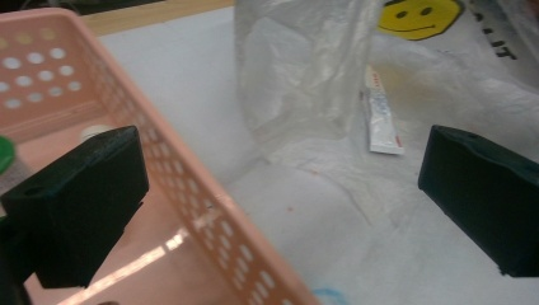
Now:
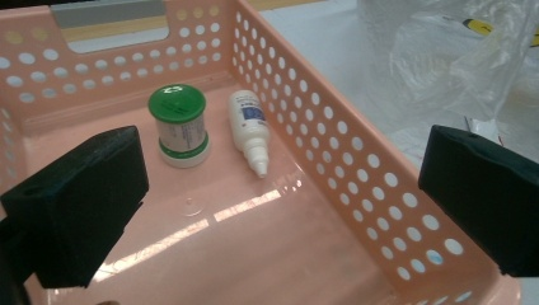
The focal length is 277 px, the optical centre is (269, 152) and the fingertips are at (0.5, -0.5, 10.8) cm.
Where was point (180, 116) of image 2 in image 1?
out of view
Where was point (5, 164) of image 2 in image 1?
out of view
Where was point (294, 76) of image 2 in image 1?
[133, 110]
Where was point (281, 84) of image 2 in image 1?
[129, 118]
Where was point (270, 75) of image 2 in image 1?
[120, 107]
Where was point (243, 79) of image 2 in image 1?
[108, 110]
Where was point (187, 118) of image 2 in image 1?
out of view
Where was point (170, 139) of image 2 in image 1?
out of view
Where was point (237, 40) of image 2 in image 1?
[89, 66]
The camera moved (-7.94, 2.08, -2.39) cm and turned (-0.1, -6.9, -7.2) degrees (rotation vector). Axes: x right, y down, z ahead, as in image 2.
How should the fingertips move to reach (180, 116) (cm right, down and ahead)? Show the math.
Match in image 1: out of view, so can't triangulate
Depth ≈ 18.7 cm
Right of the camera = (x - centre x) * depth / focal length = (180 - 269) * 18.7 / 277 = -6.0 cm
Down from the camera = (y - centre y) * depth / focal length = (116 - 152) * 18.7 / 277 = -2.4 cm
From the fingertips = (right, down, depth) - fingertips = (-6.0, -2.4, 18.7) - (0.5, -0.5, 10.8) = (-6.5, -1.9, 7.9) cm
Between the fingers? no
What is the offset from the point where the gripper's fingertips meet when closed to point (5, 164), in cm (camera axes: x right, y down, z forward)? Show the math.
Match in image 1: out of view, so can't triangulate
Depth ≈ 18.0 cm
Right of the camera = (x - centre x) * depth / focal length = (5 - 269) * 18.0 / 277 = -17.2 cm
Down from the camera = (y - centre y) * depth / focal length = (164 - 152) * 18.0 / 277 = 0.8 cm
From the fingertips = (right, down, depth) - fingertips = (-17.2, 0.8, 18.0) - (0.5, -0.5, 10.8) = (-17.7, 1.3, 7.2) cm
Between the fingers? no
